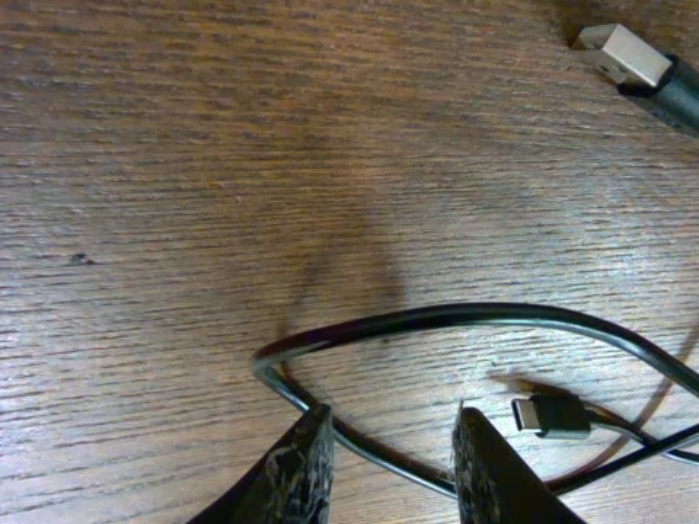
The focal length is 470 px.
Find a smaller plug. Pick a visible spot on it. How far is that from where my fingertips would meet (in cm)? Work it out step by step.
Where the fingertips would meet: pixel (399, 430), depth ≈ 9.5 cm
Smaller plug: pixel (551, 415), depth ≈ 12.3 cm
Ahead = object depth − fingertip depth = 12.3 − 9.5 = 2.8 cm
Right of the fingertips ≈ 3.9 cm
Down from the fingertips ≈ 0.6 cm
Distance = √(ahead² + right² + down²) = √(2.8² + 3.9² + 0.6²) = 4.8 cm
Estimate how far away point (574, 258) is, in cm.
10.8
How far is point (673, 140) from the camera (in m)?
0.10
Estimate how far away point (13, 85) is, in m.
0.07
